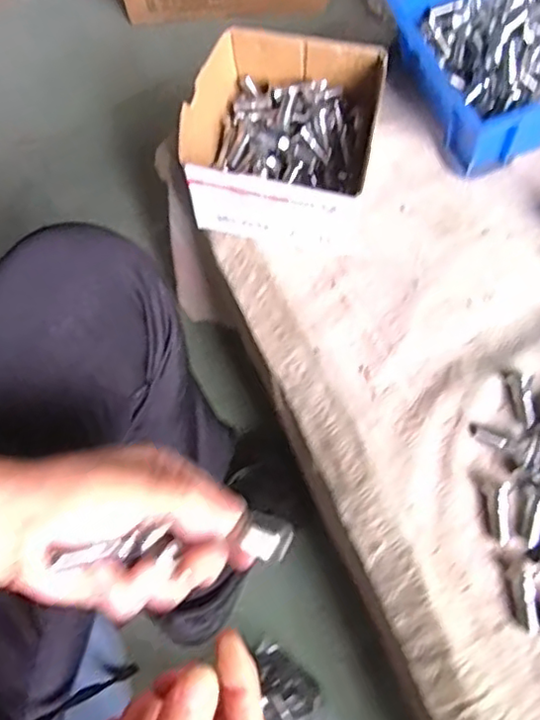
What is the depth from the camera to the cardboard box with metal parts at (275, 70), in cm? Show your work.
Opposite edges: (282, 33), (282, 238)
True span parallel to the image plane ≈ 16.5 cm
Span in the image = 238 - 33 = 205 px
Focal length ≈ 620 px
Distance = focal length * true span / span in the image = 620 * 16.5 / 205 = 49.9 cm
